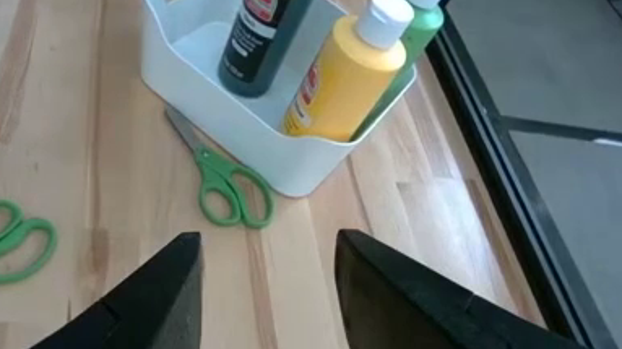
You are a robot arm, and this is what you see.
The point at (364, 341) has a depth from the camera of 10 cm.
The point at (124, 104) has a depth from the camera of 41 cm.
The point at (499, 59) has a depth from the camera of 246 cm.
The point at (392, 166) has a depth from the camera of 49 cm.
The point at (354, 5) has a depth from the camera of 61 cm.
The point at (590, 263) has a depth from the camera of 190 cm.
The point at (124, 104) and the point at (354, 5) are 31 cm apart.
